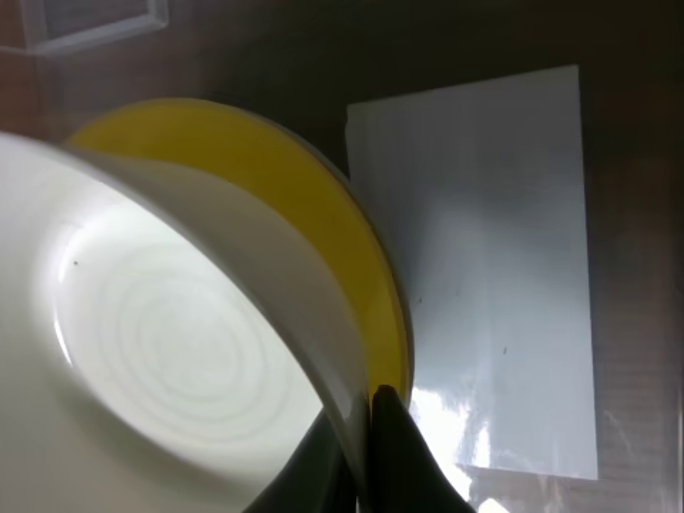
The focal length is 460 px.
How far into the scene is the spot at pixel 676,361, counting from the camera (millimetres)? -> 128 millimeters
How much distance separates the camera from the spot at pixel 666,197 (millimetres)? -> 123 millimeters
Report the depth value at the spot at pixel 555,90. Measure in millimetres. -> 130 millimeters
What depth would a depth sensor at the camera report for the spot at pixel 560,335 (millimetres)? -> 138 millimeters
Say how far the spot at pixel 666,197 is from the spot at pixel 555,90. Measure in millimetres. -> 43 millimeters
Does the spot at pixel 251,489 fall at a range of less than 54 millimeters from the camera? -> no
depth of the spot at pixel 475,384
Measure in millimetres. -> 150 millimeters
